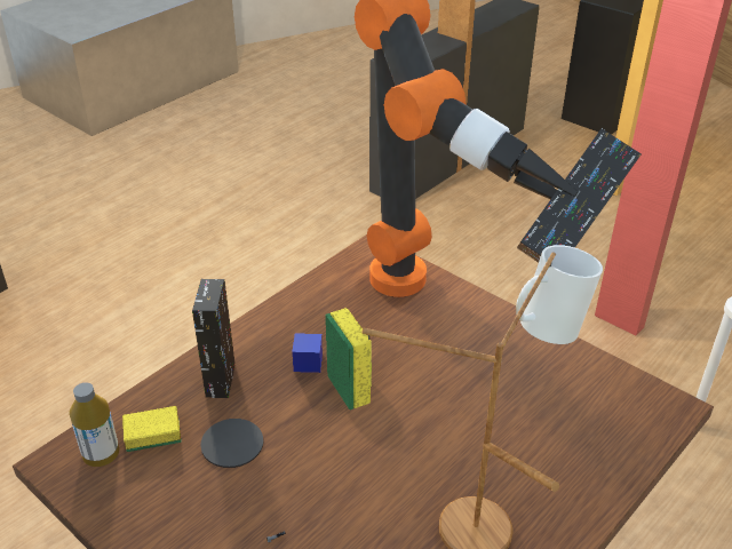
I need to know: is the sponge at x=348, y=358 over 0.5 m from the camera? (yes/no)
Answer: Yes.
Which is closer to where the photo was taken from, the mug at x=561, y=294 or the spot at pixel x=198, y=300?
Answer: mug at x=561, y=294
Determine whether the spot at pixel x=678, y=125 or the box at x=588, y=200 is closer to the camera.
Answer: box at x=588, y=200
How much is the distance from the mug at x=561, y=294 to the box at x=588, y=200 (metres)? Just the number.
Answer: 0.2
How far away does the spot at pixel x=316, y=355 sit from the point where this was shot (metres)? Just the number.
Answer: 1.5
